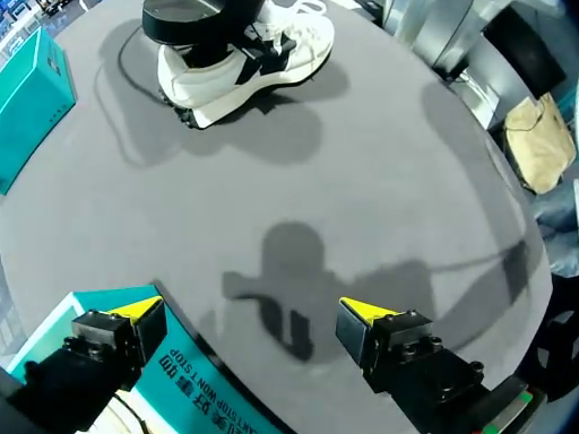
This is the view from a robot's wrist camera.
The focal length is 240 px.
<question>Given point (214, 350) and point (152, 71), return the one closer to the camera.</question>
<answer>Point (214, 350)</answer>
<question>I need to know if point (231, 225) is closer than 20 cm to the camera.</question>
<answer>No</answer>
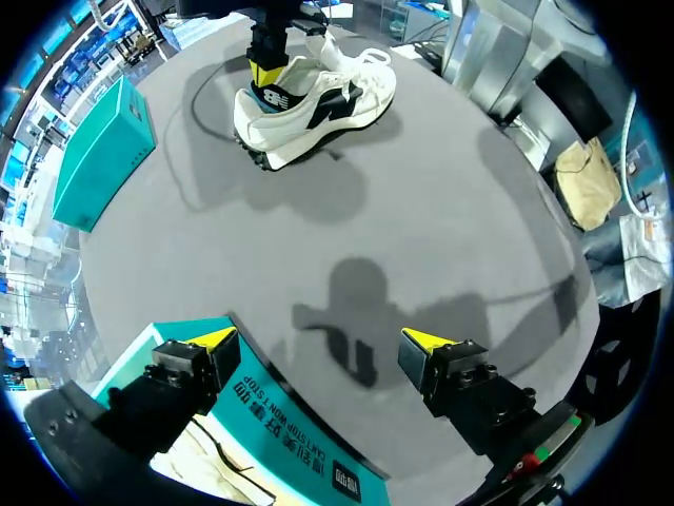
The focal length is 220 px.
<question>Given point (503, 195) and point (180, 120), return the one closer to the camera.</question>
<answer>Point (503, 195)</answer>
<question>I need to know if point (340, 429) is closer than 50 cm to the camera.</question>
<answer>Yes</answer>
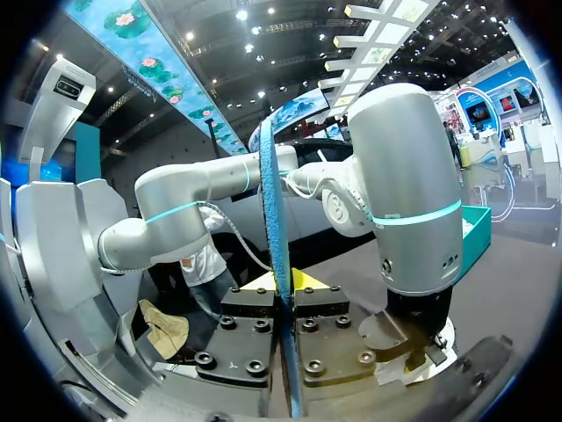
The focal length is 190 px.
<question>Given point (147, 289) and point (407, 185), return the one closer to the camera.</question>
<answer>Point (407, 185)</answer>
<question>I need to know if point (308, 45) is closer than 800 cm to the camera.</question>
<answer>Yes</answer>
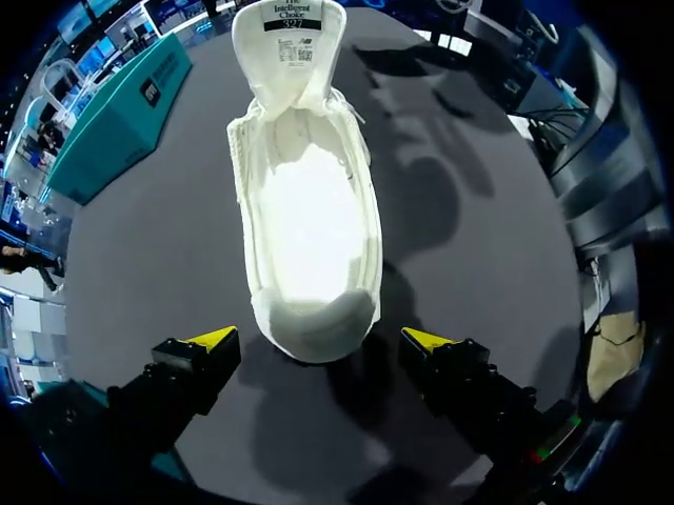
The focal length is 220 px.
<question>Given point (224, 176) and point (390, 263), return the one closer to the camera.</question>
<answer>Point (390, 263)</answer>
<question>I need to know if point (223, 427) is closer than 35 cm to the camera.</question>
<answer>Yes</answer>
